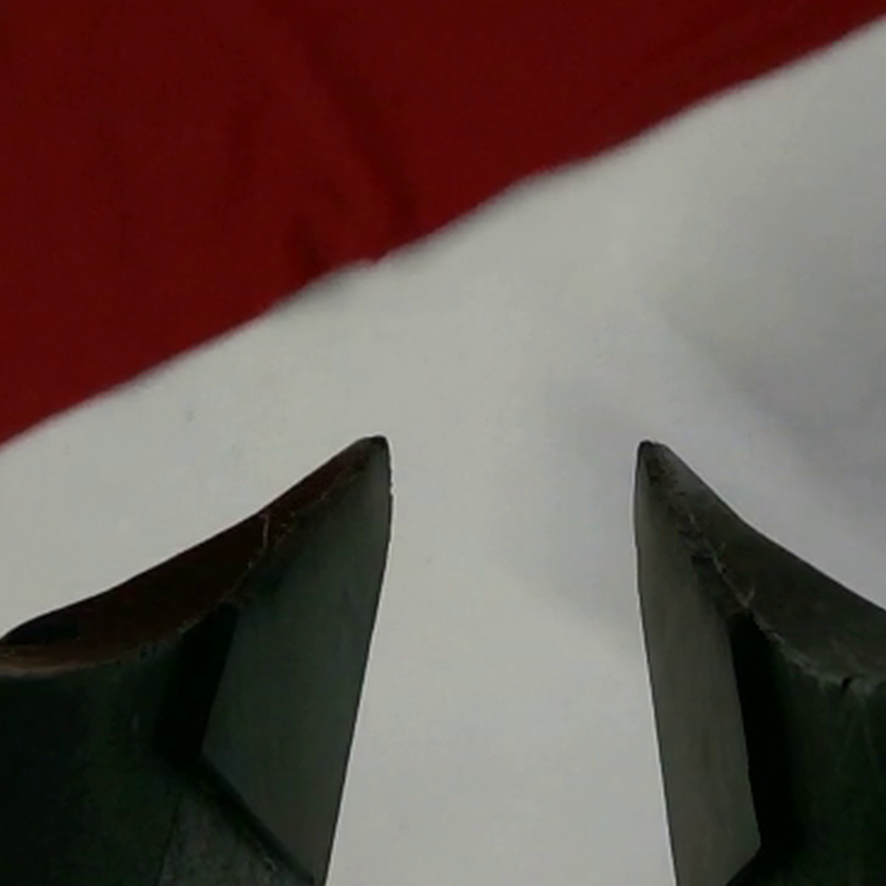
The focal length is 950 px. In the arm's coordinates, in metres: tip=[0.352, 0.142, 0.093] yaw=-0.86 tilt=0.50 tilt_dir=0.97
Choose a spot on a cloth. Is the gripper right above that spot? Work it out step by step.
Cloth: pixel (286, 13)
Going straight down, the gripper lands at: (573, 287)
Error right in the image ≈ -0.063 m
Error up in the image ≈ 0.062 m
Image right, in the arm's axes = (cos(yaw), sin(yaw)) = (cos(-0.86), sin(-0.86)) = (0.652, -0.758)
Image up, in the arm's axes = (-sin(yaw), cos(yaw)) = (0.758, 0.652)
Move = error right · image right + error up · image up = -0.063 · (0.652, -0.758) + 0.062 · (0.758, 0.652) = (0.006, 0.088) m
New position = tip + move = (0.352, 0.142) + (0.006, 0.088) = (0.358, 0.230) m
Length of the move = √(0.006² + 0.088²) = 0.088 m
Lined up (within 0.02 m)? 0.088 ≥ 0.02, so no
